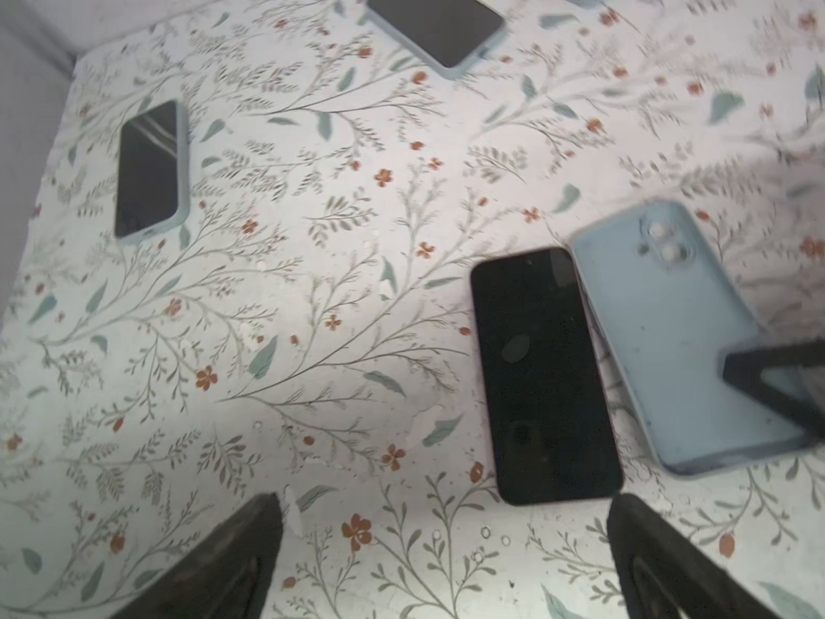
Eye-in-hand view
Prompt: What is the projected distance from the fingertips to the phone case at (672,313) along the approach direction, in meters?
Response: 0.132 meters

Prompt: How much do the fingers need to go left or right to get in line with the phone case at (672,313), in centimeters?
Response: right by 14.4 centimeters

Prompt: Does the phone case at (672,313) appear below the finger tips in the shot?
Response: no

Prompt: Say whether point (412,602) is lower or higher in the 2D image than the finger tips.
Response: lower

